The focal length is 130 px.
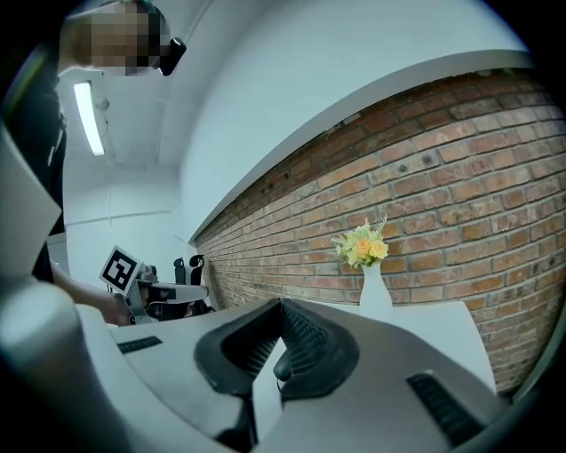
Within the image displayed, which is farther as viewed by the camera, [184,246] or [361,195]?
[184,246]

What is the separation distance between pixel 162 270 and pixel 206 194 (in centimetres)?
193.5

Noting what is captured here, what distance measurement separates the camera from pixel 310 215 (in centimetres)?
55.9

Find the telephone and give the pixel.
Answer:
[283, 368]

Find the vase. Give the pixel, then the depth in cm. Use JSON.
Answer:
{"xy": [374, 288], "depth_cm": 31.8}

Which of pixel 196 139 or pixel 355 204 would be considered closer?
pixel 355 204

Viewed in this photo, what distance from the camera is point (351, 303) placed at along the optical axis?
455mm

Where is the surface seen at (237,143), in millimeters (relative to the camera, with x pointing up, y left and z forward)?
(452, 245, 644)

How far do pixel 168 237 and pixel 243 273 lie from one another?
2016 mm

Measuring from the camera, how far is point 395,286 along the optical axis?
1.129ft

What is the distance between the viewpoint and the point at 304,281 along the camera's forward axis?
61.2 cm

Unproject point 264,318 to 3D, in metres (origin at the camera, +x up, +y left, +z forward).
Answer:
(-0.066, 0.013, 0.084)

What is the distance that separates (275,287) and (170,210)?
8.452ft

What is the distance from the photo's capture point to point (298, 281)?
2.077 ft

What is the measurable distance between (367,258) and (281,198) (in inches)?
18.72

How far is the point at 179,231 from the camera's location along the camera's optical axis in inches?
85.01

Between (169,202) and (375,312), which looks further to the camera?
(169,202)

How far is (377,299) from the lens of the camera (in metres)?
0.306

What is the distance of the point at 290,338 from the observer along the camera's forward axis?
86 mm
